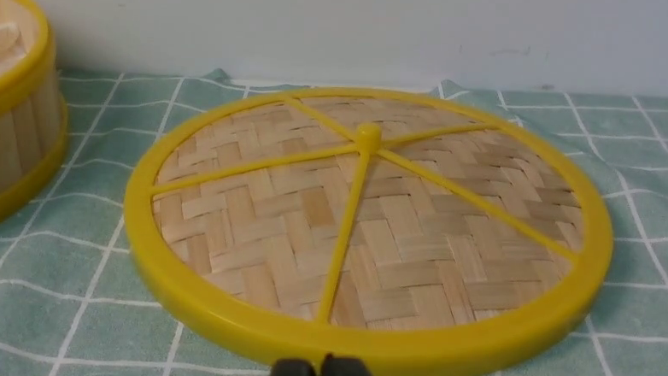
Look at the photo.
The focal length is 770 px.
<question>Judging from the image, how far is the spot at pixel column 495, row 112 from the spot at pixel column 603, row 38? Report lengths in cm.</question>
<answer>8.8 cm</answer>
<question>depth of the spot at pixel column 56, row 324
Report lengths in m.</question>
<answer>0.318 m</answer>
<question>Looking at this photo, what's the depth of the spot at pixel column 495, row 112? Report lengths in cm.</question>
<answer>50.6 cm</answer>
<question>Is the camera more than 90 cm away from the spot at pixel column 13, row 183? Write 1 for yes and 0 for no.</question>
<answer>0</answer>
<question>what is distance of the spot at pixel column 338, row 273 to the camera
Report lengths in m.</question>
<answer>0.320 m</answer>
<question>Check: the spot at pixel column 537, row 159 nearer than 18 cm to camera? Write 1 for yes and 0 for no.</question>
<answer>0</answer>
